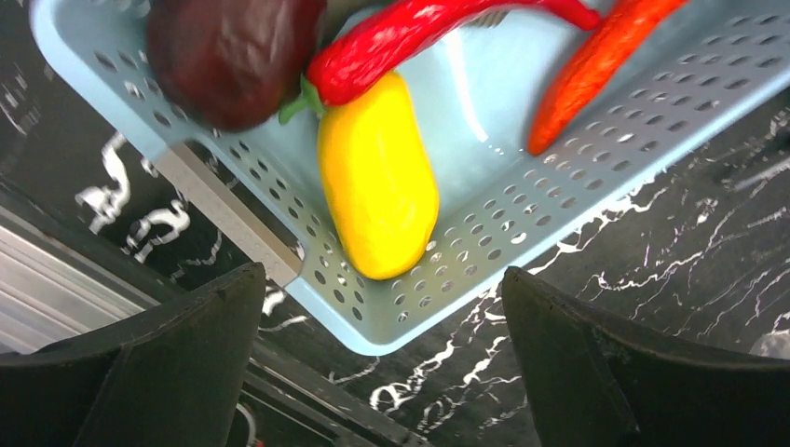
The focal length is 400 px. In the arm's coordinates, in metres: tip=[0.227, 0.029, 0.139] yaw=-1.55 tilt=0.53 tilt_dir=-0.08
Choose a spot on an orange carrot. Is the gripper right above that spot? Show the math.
Orange carrot: at (582, 84)
Spot straight below the gripper: (374, 215)
Gap right in the image ≈ 0.113 m
Gap up in the image ≈ 0.067 m
Image right, in the arm's axes = (cos(yaw), sin(yaw)) = (cos(-1.55), sin(-1.55)) = (0.021, -1.000)
Image up, in the arm's axes = (-sin(yaw), cos(yaw)) = (1.000, 0.021)
Move = gap right × image right + gap up × image up = 0.113 × (0.021, -1.000) + 0.067 × (1.000, 0.021) = (0.069, -0.112) m
New position = tip + move = (0.227, 0.029) + (0.069, -0.112) = (0.296, -0.083) m
Distance to move = √(0.069² + (-0.112)²) = 0.132 m
Lined up (within 0.02 m)? 0.132 ≥ 0.02, so no
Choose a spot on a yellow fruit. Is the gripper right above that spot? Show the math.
Yellow fruit: at (374, 165)
Spot straight below the gripper: (374, 215)
Gap right in the image ≈ 0.000 m
Gap up in the image ≈ 0.027 m
Image right, in the arm's axes = (cos(yaw), sin(yaw)) = (cos(-1.55), sin(-1.55)) = (0.021, -1.000)
Image up, in the arm's axes = (-sin(yaw), cos(yaw)) = (1.000, 0.021)
Move = gap right × image right + gap up × image up = 0.000 × (0.021, -1.000) + 0.027 × (1.000, 0.021) = (0.027, 0.001) m
New position = tip + move = (0.227, 0.029) + (0.027, 0.001) = (0.254, 0.030) m
Distance to move = √(0.027² + 0.001²) = 0.027 m
Lined up (within 0.02 m)? 0.027 ≥ 0.02, so no
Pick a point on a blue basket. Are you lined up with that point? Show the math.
Blue basket: at (709, 67)
Spot straight below the gripper: (374, 215)
Gap right in the image ≈ 0.165 m
Gap up in the image ≈ 0.076 m
Image right, in the arm's axes = (cos(yaw), sin(yaw)) = (cos(-1.55), sin(-1.55)) = (0.021, -1.000)
Image up, in the arm's axes = (-sin(yaw), cos(yaw)) = (1.000, 0.021)
Move = gap right × image right + gap up × image up = 0.165 × (0.021, -1.000) + 0.076 × (1.000, 0.021) = (0.079, -0.163) m
New position = tip + move = (0.227, 0.029) + (0.079, -0.163) = (0.306, -0.134) m
Distance to move = √(0.079² + (-0.163)²) = 0.181 m
Lined up (within 0.02 m)? 0.181 ≥ 0.02, so no
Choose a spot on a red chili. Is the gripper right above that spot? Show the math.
Red chili: at (396, 33)
Spot straight below the gripper: (374, 215)
Gap right in the image ≈ 0.010 m
Gap up in the image ≈ 0.088 m
Image right, in the arm's axes = (cos(yaw), sin(yaw)) = (cos(-1.55), sin(-1.55)) = (0.021, -1.000)
Image up, in the arm's axes = (-sin(yaw), cos(yaw)) = (1.000, 0.021)
Move = gap right × image right + gap up × image up = 0.010 × (0.021, -1.000) + 0.088 × (1.000, 0.021) = (0.088, -0.008) m
New position = tip + move = (0.227, 0.029) + (0.088, -0.008) = (0.315, 0.021) m
Distance to move = √(0.088² + (-0.008)²) = 0.088 m
Lined up (within 0.02 m)? 0.088 ≥ 0.02, so no
